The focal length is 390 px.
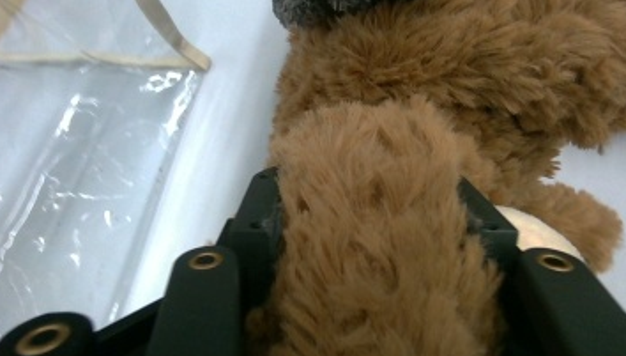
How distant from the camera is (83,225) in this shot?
24.8cm

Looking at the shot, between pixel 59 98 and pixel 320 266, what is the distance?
0.30 meters

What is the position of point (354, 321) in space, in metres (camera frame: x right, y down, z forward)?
(0.008, 0.027, 0.072)

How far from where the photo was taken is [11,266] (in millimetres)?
245

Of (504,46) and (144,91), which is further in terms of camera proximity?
(144,91)

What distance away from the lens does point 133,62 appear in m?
0.28

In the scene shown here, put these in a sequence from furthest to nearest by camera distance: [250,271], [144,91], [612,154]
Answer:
1. [144,91]
2. [612,154]
3. [250,271]

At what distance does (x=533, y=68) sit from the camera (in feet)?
0.36

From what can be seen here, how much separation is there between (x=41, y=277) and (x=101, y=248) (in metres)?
0.04

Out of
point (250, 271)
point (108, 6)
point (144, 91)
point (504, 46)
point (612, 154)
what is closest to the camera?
point (250, 271)

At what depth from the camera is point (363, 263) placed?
0.08m

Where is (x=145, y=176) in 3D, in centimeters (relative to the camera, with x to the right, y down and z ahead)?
(-10.9, -0.1, 25.4)

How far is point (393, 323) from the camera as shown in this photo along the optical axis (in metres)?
0.07

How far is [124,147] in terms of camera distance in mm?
265

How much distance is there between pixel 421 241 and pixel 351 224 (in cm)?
1.5

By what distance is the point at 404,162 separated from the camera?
0.09 metres

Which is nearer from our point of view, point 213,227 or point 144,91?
point 213,227

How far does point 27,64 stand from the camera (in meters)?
0.31

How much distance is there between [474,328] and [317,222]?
0.120 feet

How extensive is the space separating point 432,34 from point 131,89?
0.24 m

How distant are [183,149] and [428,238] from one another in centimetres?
21.2

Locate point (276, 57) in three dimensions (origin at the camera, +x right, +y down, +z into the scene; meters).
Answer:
(-0.026, -0.086, 0.274)

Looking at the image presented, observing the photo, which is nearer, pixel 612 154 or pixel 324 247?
pixel 324 247
